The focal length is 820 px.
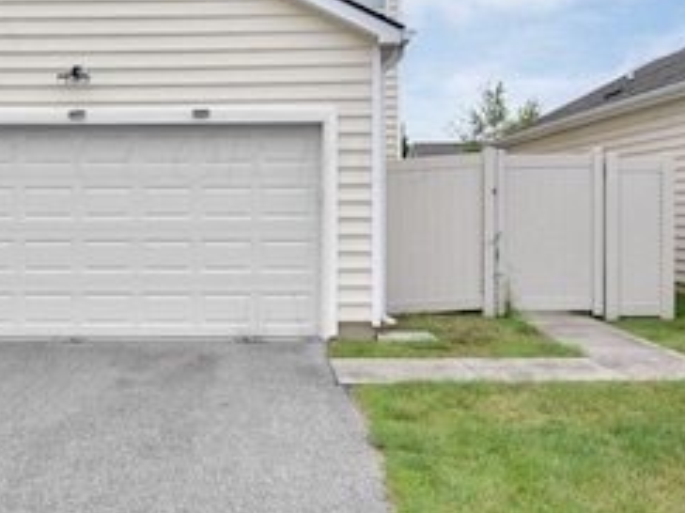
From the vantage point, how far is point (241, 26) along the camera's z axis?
7849 mm

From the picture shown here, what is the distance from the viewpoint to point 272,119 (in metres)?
7.91

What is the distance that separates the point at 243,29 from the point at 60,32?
184 cm

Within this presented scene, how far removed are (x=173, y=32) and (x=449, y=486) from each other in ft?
17.5

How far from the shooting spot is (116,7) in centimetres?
776

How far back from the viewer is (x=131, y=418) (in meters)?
5.47

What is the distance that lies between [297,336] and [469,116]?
2983cm

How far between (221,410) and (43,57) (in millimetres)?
4188

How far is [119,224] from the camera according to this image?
793 centimetres

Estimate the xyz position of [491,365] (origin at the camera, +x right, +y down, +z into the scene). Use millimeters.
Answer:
(1197, 858, 7142)

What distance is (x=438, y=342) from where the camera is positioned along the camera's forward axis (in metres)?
8.07

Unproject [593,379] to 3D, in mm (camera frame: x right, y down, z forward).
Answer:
(1889, 899, 6737)

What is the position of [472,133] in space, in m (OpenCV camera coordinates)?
(5.54, -5.54, 36.38)

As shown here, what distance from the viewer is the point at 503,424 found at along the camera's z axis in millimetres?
5418

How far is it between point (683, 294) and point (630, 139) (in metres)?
3.17

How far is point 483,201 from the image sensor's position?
31.3ft

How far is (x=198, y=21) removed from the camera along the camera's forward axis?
25.7ft
